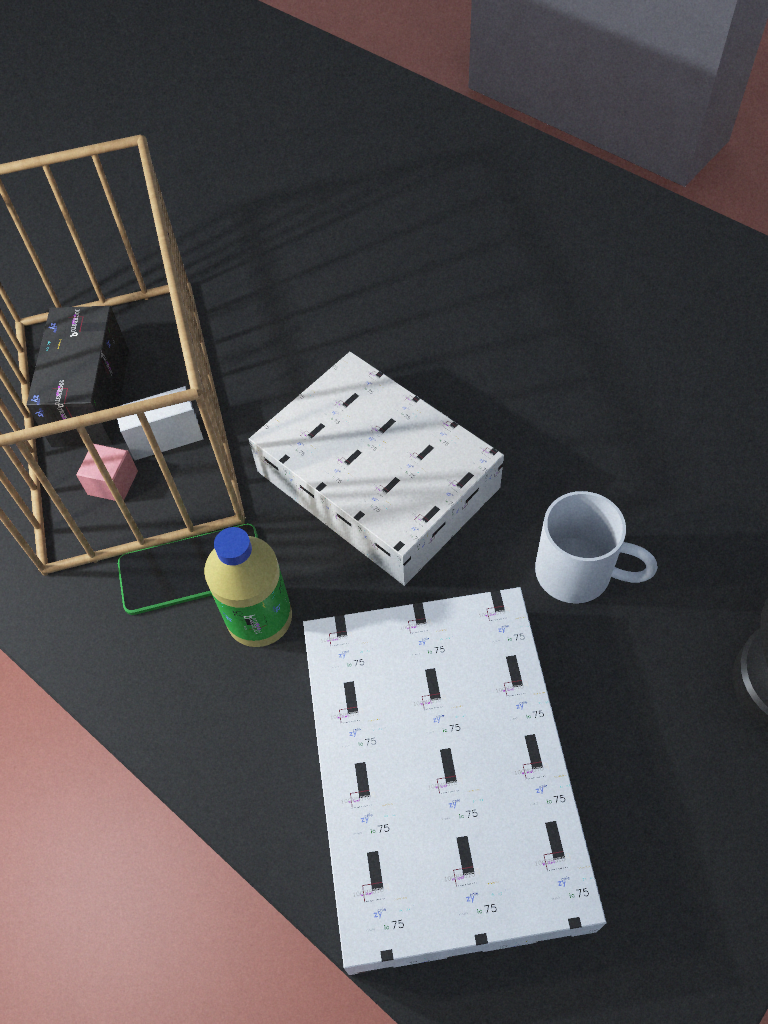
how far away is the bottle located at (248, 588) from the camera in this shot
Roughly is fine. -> 32 inches
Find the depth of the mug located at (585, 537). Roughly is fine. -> 37 inches
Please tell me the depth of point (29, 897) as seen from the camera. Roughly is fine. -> 55 inches
